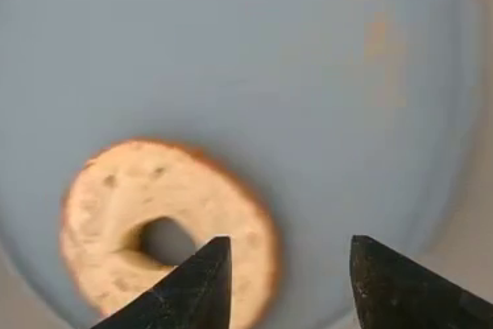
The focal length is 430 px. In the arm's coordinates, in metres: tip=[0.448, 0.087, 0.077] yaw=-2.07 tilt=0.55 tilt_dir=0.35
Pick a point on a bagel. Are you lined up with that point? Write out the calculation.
Bagel: at (148, 181)
Spot straight below the gripper: (356, 223)
Error right in the image ≈ -0.089 m
Error up in the image ≈ 0.017 m
Image right, in the arm's axes = (cos(yaw), sin(yaw)) = (cos(-2.07), sin(-2.07)) = (-0.479, -0.878)
Image up, in the arm's axes = (-sin(yaw), cos(yaw)) = (0.878, -0.479)
Move = error right · image right + error up · image up = -0.089 · (-0.479, -0.878) + 0.017 · (0.878, -0.479) = (0.058, 0.070) m
New position = tip + move = (0.448, 0.087) + (0.058, 0.070) = (0.506, 0.157) m
Distance to move = √(0.058² + 0.070²) = 0.091 m
Lined up (within 0.02 m)? 0.091 ≥ 0.02, so no
